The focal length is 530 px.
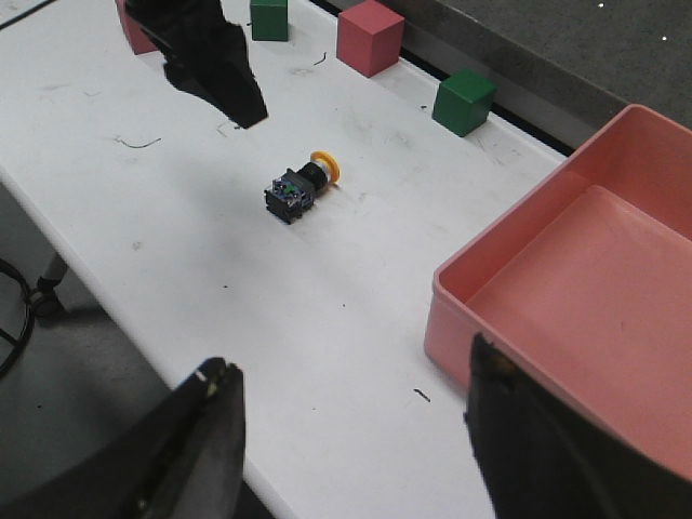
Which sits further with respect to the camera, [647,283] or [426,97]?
[426,97]

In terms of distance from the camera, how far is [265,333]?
452 mm

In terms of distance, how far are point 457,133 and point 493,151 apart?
0.046 metres

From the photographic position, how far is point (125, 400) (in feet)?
3.852

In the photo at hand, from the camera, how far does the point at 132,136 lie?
0.584 m

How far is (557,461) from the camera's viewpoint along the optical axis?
72mm

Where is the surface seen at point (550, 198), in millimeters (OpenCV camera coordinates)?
(187, -44, 480)

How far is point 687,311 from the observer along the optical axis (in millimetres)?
489

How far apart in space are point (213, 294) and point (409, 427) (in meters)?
0.201

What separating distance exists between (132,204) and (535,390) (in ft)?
1.643

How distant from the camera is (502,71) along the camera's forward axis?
61.4 centimetres

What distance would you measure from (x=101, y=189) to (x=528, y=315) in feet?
1.399

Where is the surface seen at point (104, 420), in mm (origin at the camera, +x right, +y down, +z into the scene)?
(-509, 370, 1146)

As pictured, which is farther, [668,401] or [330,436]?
[668,401]

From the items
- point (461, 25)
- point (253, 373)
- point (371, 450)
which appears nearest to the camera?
point (371, 450)

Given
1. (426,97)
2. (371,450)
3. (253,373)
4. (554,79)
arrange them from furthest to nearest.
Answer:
(426,97) → (554,79) → (253,373) → (371,450)

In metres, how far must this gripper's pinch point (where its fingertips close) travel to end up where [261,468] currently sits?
0.306

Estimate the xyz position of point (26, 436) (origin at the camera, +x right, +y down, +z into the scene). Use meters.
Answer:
(-0.657, 0.393, 1.115)

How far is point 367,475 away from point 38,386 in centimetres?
106.1

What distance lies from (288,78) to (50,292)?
3.051 ft

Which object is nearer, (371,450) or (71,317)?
(371,450)

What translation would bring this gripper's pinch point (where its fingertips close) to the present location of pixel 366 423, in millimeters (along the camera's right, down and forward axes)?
(15, 104, 295)

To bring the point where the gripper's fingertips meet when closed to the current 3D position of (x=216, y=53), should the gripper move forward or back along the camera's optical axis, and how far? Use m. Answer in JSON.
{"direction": "forward", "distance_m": 0.230}

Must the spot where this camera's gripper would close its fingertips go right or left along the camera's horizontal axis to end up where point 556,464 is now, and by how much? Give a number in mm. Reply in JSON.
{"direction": "right", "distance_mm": 26}

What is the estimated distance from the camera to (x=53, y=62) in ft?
2.142

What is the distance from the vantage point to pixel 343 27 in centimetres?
66.3

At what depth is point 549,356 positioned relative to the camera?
1.484ft
